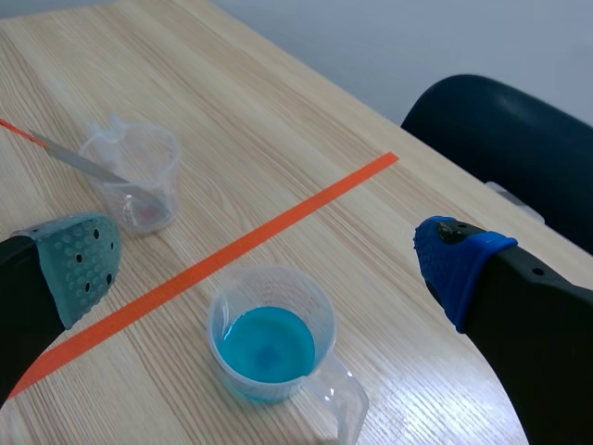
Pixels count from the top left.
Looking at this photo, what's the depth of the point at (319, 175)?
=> 48.9 cm
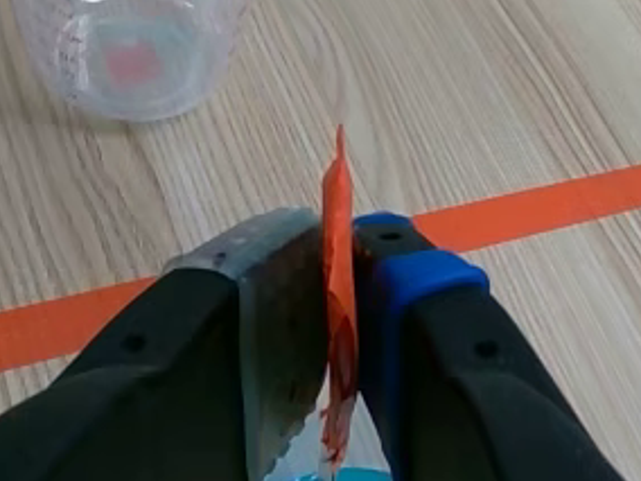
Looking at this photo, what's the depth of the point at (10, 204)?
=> 31.0 cm
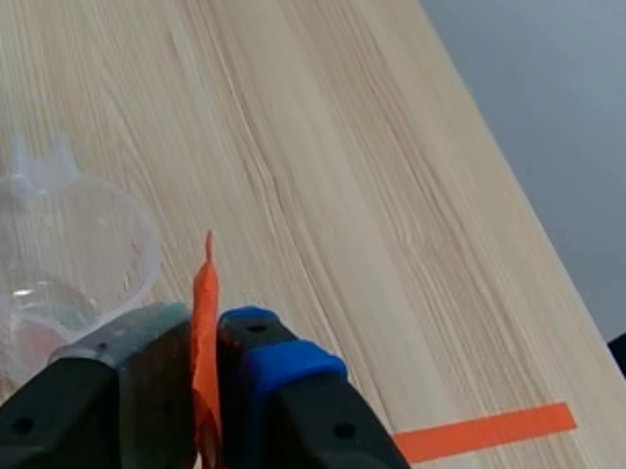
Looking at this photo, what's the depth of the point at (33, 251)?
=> 46.5 cm
